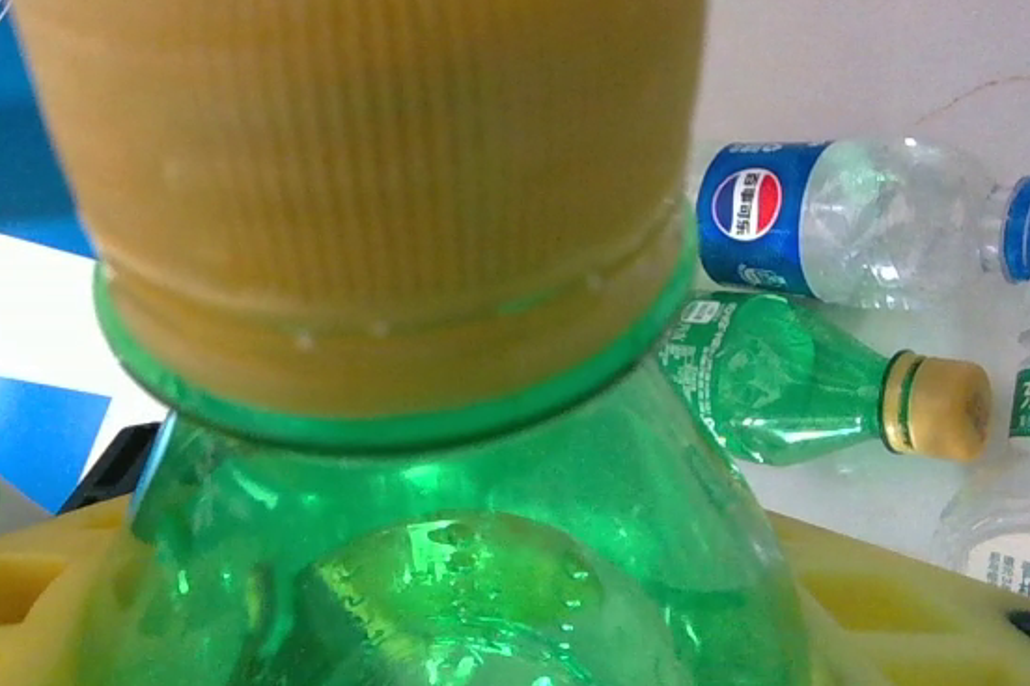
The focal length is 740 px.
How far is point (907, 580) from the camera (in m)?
0.07
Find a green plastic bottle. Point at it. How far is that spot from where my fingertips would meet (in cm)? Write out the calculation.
Where the fingertips would meet: pixel (441, 526), depth ≈ 9.4 cm
Green plastic bottle: pixel (784, 386), depth ≈ 23.7 cm
Forward = object depth − fingertip depth = 23.7 − 9.4 = 14.3 cm
Right of the fingertips ≈ 11.3 cm
Down from the fingertips ≈ 0.6 cm
Straight-line distance = √(forward² + right² + down²) = √(14.3² + 11.3² + 0.6²) = 18.2 cm
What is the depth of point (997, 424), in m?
0.23
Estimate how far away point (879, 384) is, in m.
0.22
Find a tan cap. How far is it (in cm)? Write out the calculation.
Location: (933, 396)
Edges: (929, 455), (943, 359)
Size in the image = √((943 − 929)² + (455 − 359)²) = 97 px
Physical size ≈ 2.8 cm
Distance = focal length × physical size / size in the image = 740 × 2.8 / 97 = 21.4 cm
